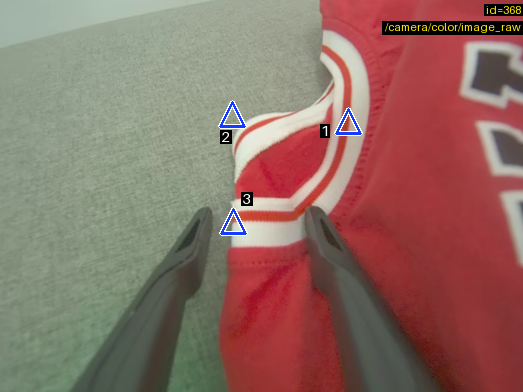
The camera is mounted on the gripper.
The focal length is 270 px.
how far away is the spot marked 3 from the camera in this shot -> around 4.0 inches
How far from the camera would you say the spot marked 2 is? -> around 5.4 inches
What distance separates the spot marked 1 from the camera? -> around 4.7 inches
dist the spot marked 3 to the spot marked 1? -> around 2.6 inches
